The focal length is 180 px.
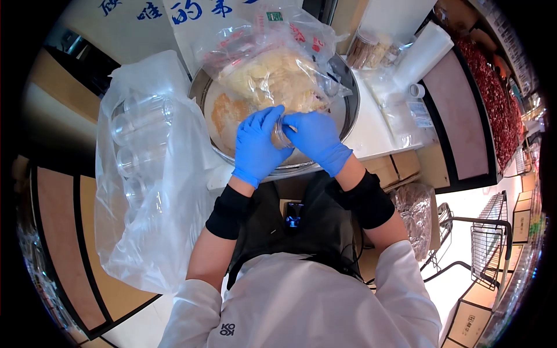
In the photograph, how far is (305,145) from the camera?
0.306m

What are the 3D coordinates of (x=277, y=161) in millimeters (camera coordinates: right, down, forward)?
(-9, -21, 335)

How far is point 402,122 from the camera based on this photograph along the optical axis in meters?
0.472

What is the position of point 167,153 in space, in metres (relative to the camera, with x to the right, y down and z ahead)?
(-0.208, -0.036, 0.277)

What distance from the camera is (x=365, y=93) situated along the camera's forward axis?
507 mm

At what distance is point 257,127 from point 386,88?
0.510 meters

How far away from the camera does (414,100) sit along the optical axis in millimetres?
499

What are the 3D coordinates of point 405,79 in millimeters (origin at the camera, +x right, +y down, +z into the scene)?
(474, -358, 489)

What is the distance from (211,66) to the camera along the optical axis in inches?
16.53

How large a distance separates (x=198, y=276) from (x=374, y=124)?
23.84 inches

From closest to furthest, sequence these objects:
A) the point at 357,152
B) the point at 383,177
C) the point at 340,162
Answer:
the point at 340,162
the point at 357,152
the point at 383,177

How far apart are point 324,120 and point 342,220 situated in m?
0.327

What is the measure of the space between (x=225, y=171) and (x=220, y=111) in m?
0.180

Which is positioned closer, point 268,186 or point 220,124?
point 220,124

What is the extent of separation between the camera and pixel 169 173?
0.903ft

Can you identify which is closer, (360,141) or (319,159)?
(319,159)

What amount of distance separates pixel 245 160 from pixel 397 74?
25.43 inches

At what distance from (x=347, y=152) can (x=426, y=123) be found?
0.495m

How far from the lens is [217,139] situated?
0.456m

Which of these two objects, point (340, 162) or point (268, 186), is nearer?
point (340, 162)

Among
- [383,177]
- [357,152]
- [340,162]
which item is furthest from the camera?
[383,177]

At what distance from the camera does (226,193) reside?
1.033ft

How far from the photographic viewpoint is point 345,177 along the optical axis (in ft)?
0.948
